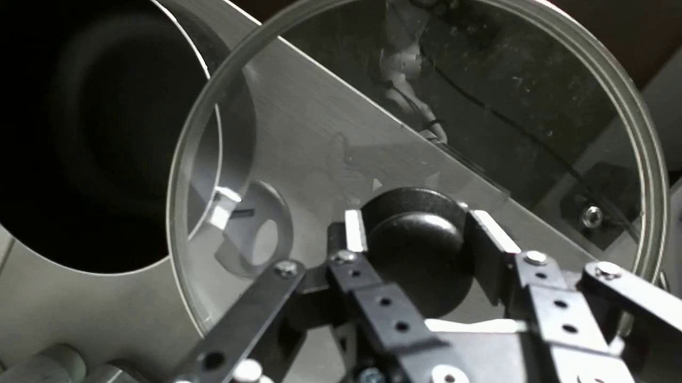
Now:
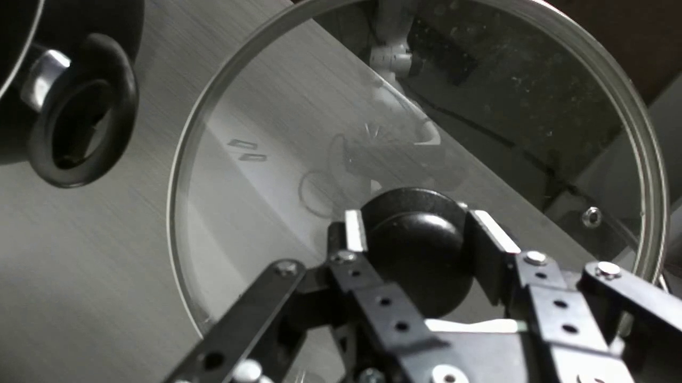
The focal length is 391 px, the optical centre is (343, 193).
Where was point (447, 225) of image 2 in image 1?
moved
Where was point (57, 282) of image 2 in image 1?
hidden
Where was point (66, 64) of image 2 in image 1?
[238, 198]
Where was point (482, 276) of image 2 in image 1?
on the gripper
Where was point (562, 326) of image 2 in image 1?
on the gripper
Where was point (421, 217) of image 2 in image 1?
moved
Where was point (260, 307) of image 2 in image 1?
on the gripper
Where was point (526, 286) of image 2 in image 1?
on the gripper
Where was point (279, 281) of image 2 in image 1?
on the gripper
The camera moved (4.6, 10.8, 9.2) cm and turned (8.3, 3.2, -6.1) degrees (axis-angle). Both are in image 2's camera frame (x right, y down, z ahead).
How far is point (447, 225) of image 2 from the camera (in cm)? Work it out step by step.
Match in image 1: it moved, so can't triangulate
Estimated depth ≈ 15.7 cm
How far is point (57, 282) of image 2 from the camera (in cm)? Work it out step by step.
Match in image 1: hidden, so can't triangulate
Estimated depth ≈ 33.0 cm
